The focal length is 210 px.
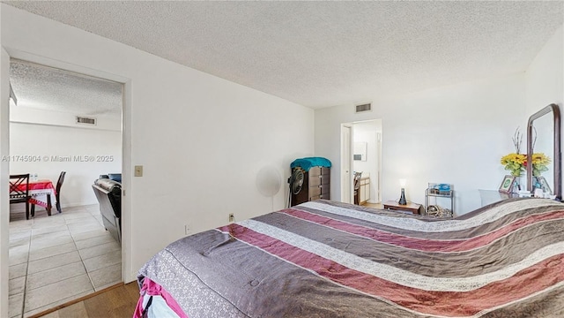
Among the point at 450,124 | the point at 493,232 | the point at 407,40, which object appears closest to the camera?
the point at 493,232

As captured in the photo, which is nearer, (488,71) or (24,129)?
(488,71)

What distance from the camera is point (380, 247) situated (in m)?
1.25

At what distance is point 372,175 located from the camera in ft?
20.0

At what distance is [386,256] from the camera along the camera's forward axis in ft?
3.75

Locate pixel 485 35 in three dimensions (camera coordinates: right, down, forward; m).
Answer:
(1.83, -1.10, 1.93)

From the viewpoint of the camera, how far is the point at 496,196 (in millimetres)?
2445

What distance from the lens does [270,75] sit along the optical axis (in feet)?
9.58

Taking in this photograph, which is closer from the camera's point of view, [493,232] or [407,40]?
[493,232]

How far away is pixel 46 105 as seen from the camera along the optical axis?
14.8 ft

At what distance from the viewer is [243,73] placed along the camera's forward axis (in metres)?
2.86

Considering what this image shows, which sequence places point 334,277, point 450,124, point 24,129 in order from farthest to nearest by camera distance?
point 24,129, point 450,124, point 334,277

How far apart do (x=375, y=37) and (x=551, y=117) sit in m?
1.68

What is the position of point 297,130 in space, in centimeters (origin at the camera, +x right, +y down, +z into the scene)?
(32, -60, 448)

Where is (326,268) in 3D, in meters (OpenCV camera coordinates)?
(0.21, 0.52, 1.03)

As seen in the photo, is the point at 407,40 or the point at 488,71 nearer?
the point at 407,40

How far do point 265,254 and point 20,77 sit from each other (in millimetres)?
4171

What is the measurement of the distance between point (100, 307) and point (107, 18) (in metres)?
2.40

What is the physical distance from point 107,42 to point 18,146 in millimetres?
5311

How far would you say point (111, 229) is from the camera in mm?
3186

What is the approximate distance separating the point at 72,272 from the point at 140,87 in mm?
2103

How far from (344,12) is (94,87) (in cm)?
377

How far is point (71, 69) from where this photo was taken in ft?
6.17
